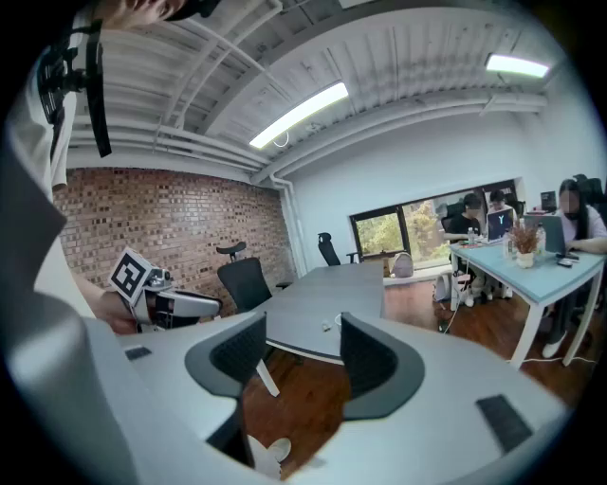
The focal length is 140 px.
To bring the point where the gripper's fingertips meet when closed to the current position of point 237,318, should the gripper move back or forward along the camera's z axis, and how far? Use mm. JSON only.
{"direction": "back", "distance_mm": 24}

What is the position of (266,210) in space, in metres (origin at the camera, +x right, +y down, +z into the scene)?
(-0.738, -0.597, 2.667)

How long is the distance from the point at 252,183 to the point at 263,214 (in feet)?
2.046

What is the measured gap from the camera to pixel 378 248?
2465 millimetres

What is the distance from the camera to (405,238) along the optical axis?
2168 mm

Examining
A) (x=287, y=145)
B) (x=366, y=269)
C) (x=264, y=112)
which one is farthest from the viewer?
(x=287, y=145)

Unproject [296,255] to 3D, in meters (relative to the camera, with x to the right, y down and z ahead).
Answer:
(-0.167, 0.292, 3.006)

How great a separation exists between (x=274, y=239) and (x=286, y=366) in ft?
6.851

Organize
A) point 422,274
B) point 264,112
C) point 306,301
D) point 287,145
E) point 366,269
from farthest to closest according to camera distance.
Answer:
point 287,145
point 422,274
point 264,112
point 366,269
point 306,301

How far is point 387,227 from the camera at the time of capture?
2.343m

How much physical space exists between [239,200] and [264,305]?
1.869 meters

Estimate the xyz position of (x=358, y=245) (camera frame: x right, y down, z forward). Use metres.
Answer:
(1.018, 0.080, 2.602)

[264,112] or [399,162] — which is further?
[399,162]

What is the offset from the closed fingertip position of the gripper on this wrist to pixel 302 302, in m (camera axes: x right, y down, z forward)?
(-0.007, 0.342, 0.771)

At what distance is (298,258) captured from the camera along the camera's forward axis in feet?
9.150

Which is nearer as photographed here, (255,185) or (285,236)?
(255,185)

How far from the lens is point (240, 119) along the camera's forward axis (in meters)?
1.504

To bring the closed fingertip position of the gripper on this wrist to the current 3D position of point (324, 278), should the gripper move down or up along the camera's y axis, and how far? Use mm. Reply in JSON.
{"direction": "down", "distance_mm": 280}

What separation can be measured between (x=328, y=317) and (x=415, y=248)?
7.782 ft

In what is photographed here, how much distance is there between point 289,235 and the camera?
3061 millimetres

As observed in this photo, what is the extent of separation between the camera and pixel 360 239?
259.0 centimetres

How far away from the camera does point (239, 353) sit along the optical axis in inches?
2.65

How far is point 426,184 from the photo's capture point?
5.926 ft

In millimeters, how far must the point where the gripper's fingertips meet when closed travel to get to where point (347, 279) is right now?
1058

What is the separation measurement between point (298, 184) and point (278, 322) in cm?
272.8

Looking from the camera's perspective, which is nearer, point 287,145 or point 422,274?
point 422,274

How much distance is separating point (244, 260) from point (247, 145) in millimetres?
1916
